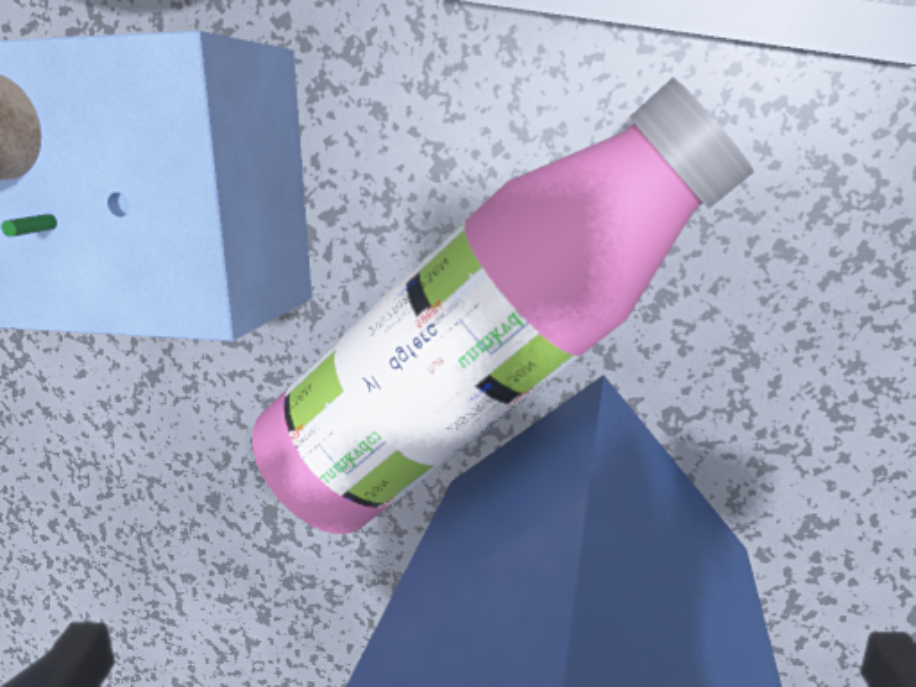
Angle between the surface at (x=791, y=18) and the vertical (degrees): 90
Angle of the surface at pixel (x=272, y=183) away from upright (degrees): 0
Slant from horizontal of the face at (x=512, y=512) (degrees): 90
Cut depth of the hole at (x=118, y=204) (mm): 4
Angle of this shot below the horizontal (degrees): 69
